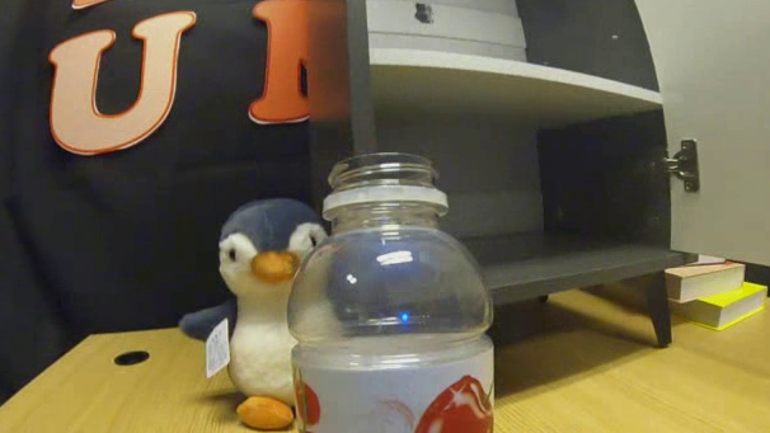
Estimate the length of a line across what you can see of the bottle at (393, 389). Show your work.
Actual size ≈ 5.5 cm
Endpoints: (301, 394), (493, 384)
Size in the image = √((493 − 301)² + (394 − 384)²) = 192 px
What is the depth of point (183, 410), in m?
0.324
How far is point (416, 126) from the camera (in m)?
0.453
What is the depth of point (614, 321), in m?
0.453
